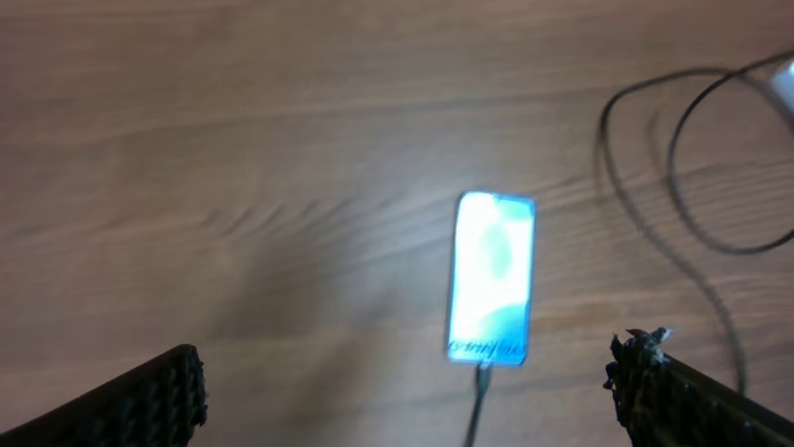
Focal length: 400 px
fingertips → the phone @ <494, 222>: 311mm
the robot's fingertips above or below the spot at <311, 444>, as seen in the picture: above
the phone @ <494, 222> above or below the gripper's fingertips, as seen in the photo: above
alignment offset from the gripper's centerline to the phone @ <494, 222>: right 93mm, then down 98mm
